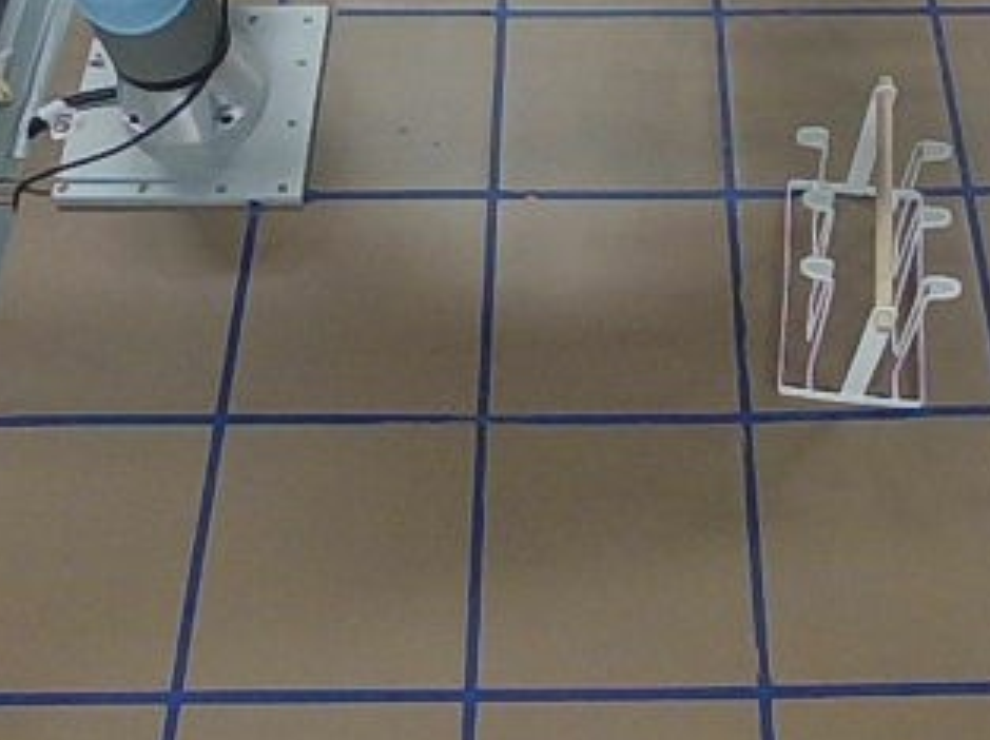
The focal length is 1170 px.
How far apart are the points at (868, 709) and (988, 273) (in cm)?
42.9
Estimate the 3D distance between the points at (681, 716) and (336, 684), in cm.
28.1
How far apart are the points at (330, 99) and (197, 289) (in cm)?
24.8
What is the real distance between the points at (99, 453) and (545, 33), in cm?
62.0
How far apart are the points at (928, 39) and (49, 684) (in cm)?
104.5
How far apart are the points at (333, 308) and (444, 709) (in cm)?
38.7
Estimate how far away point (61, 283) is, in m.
1.13
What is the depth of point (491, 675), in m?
0.95
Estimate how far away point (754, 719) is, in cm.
93.4
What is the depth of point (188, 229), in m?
1.16
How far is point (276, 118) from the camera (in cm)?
121.4
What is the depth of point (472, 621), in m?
0.97
